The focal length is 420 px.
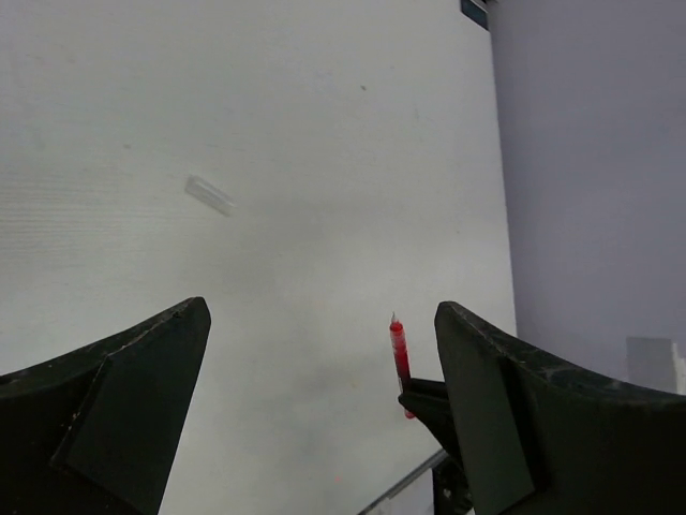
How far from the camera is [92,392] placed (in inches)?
3.17

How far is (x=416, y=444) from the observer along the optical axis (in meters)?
0.546

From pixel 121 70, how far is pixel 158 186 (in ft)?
0.280

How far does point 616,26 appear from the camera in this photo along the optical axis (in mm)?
686

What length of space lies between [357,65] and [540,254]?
52.9 centimetres

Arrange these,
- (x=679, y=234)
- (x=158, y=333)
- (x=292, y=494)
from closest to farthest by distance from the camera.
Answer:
(x=158, y=333) → (x=292, y=494) → (x=679, y=234)

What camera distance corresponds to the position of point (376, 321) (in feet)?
1.632

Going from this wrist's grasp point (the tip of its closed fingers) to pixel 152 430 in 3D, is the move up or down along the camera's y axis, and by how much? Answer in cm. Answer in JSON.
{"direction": "down", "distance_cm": 2.7}

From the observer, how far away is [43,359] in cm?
26.3

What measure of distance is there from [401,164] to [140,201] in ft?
1.116

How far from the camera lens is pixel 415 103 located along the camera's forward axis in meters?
0.575

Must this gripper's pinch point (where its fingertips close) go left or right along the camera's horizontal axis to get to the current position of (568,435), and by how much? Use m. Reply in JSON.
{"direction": "right", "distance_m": 0.042}

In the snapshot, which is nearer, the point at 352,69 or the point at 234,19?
the point at 234,19

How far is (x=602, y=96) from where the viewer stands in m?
0.708

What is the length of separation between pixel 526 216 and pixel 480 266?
0.649 ft

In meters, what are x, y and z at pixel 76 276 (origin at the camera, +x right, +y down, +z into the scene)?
(-0.171, 0.010, 0.277)

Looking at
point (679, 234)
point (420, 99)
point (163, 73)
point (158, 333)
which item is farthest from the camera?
point (679, 234)

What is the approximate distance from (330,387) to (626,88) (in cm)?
68.5

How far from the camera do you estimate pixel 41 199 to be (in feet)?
0.867

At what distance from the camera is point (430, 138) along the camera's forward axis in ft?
1.969

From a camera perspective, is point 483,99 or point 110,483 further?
point 483,99

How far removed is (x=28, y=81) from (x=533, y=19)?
82.8cm

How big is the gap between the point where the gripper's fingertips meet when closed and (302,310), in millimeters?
270

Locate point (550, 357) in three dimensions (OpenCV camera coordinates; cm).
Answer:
(4.8, 2.1, 9.3)

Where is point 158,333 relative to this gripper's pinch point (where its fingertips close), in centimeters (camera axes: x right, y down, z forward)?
(-4.1, 0.2, -4.0)

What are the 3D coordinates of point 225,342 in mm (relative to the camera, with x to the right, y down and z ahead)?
(-92, 68, 354)
